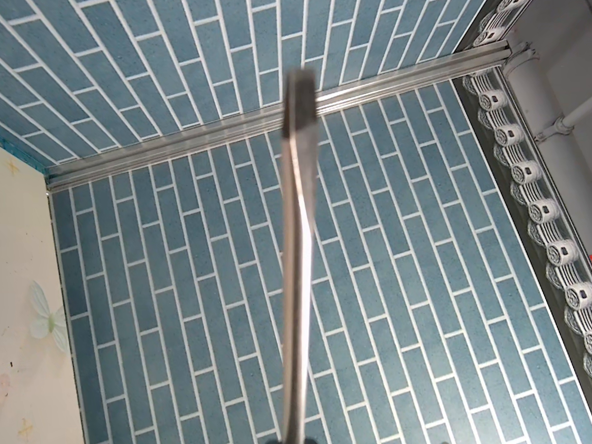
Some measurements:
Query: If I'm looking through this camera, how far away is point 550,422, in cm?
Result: 59.1 cm
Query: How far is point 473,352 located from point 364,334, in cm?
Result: 19.5 cm
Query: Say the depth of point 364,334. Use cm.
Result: 63.1 cm
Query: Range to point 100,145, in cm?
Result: 67.8 cm
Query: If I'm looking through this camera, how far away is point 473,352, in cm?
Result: 62.2 cm
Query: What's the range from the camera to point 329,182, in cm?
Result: 70.7 cm
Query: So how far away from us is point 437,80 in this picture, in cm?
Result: 75.8 cm
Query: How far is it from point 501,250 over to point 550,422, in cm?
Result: 28.4 cm
